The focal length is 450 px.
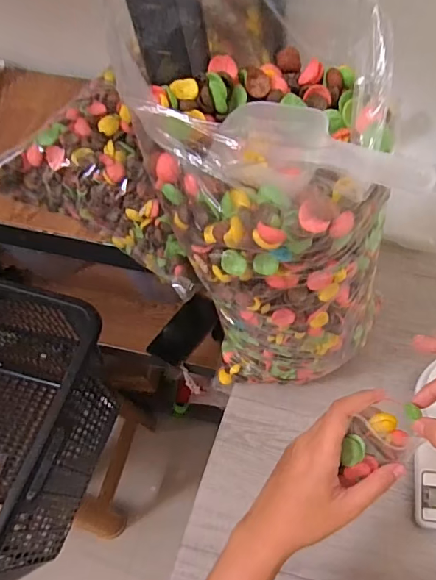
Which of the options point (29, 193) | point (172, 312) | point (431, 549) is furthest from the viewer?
point (172, 312)

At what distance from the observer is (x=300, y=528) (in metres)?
0.28

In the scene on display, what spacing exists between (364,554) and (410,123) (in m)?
0.59

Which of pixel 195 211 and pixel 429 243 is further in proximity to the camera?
pixel 429 243

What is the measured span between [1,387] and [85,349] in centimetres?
43.4

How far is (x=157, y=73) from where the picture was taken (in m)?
0.37

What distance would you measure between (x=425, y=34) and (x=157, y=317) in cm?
68.3

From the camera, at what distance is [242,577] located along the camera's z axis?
28.7 centimetres

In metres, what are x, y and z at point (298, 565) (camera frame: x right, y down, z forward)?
(0.087, 0.301, 0.440)

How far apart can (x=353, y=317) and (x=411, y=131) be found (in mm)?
404

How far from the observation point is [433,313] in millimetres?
598

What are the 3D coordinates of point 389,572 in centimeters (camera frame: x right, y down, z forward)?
(18.1, 30.1, 41.7)

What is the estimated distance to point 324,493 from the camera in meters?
0.28

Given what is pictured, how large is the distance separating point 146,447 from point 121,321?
43.2cm

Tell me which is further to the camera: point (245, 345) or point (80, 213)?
point (80, 213)

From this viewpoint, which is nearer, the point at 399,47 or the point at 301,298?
the point at 301,298

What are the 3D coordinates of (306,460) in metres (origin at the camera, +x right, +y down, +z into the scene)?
(0.061, 0.118, 0.290)

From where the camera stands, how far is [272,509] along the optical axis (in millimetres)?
296

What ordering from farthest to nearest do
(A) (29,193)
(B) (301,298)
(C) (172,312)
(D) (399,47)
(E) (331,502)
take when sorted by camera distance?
(C) (172,312) > (D) (399,47) > (A) (29,193) > (B) (301,298) > (E) (331,502)

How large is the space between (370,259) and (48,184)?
13.42 inches

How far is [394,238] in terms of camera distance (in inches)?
24.92

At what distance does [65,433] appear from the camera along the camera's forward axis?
24.52 inches

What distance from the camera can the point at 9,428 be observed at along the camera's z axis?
2.934 feet
